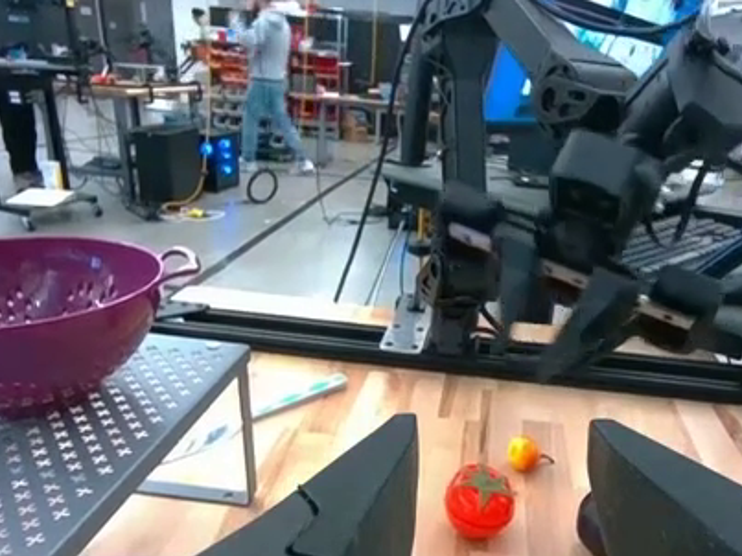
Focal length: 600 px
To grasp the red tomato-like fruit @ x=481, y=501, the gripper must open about five centimetres.
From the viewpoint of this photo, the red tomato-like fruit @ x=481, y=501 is forty-four centimetres away.
